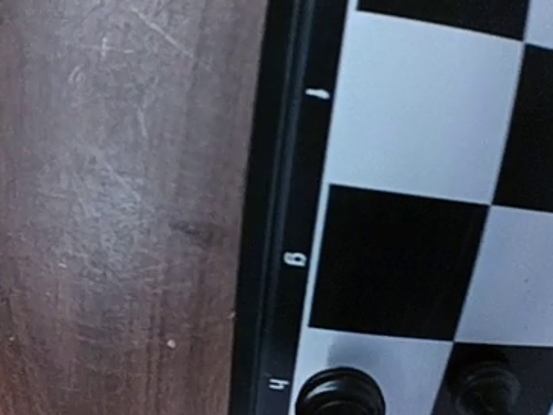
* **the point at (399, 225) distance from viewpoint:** 4 in.
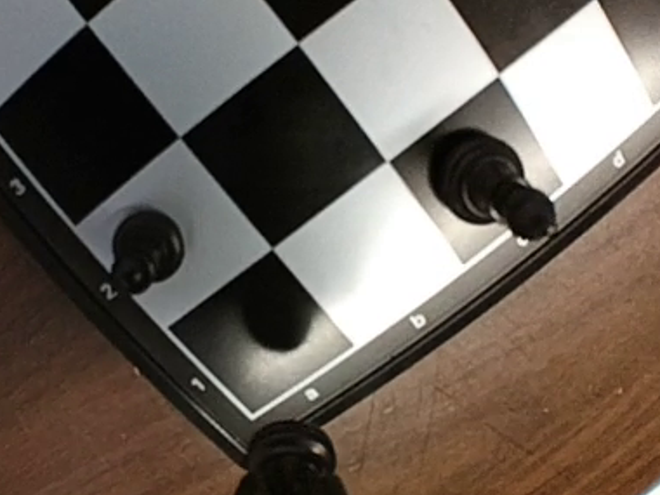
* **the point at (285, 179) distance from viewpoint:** 5 in.
